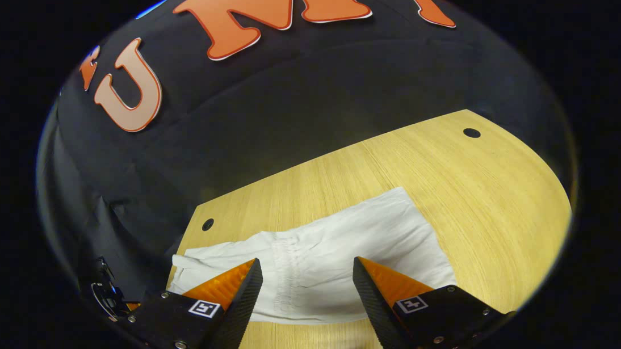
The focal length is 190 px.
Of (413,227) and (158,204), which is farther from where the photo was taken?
(158,204)

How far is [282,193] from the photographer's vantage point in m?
0.47

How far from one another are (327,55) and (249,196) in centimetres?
47.4

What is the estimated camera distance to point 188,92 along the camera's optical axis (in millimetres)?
296

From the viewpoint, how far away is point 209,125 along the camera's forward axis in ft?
1.22

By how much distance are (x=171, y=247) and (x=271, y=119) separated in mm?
732

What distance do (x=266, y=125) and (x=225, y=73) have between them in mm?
172

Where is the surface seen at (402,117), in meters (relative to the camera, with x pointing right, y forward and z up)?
(0.249, 0.427, 0.179)

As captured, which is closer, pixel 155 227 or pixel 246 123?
pixel 246 123

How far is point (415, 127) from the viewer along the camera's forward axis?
1.497 ft

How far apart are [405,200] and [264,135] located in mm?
348

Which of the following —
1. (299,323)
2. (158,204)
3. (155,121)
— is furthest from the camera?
(158,204)

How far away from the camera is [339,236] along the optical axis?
0.28 m

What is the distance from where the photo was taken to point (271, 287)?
23.7 cm

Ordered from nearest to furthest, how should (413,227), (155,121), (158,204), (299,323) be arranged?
(299,323) → (413,227) → (155,121) → (158,204)

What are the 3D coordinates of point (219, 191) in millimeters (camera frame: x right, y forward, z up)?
(-299, 546, -61)

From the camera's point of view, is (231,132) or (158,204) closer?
(231,132)

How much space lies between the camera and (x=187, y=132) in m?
0.37

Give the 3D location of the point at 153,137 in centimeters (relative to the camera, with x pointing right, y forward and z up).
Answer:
(-42.6, 34.9, 12.8)

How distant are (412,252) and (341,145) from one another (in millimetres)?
357

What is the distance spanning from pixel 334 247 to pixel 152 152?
556 millimetres

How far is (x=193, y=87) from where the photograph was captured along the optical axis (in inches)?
11.44

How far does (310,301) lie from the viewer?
0.650 feet
